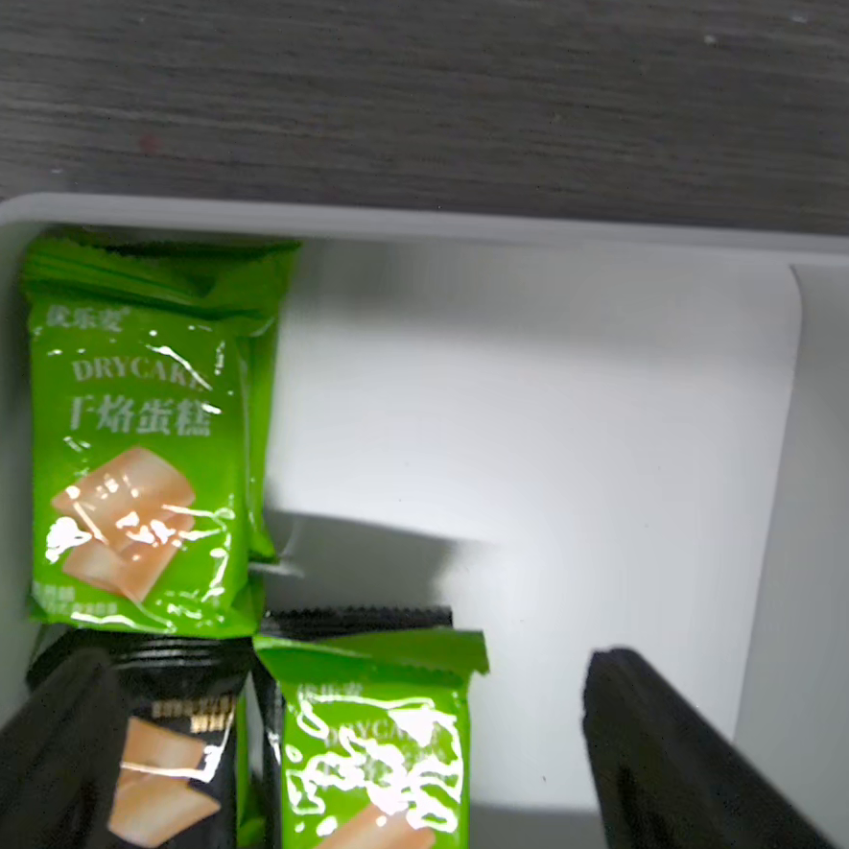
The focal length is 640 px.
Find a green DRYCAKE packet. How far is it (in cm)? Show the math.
Location: (371, 829)
Edge pixels: (277, 783), (468, 774)
Span in the image = √((468 − 277)² + (783 − 774)²) = 191 px
Real span ≈ 4.1 cm
Distance = focal length × real span / span in the image = 640 × 4.1 / 191 = 13.7 cm
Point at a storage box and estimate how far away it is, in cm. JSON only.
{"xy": [666, 440], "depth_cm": 16.3}
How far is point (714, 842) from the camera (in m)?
0.056
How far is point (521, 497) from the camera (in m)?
0.165
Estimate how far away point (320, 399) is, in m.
0.158
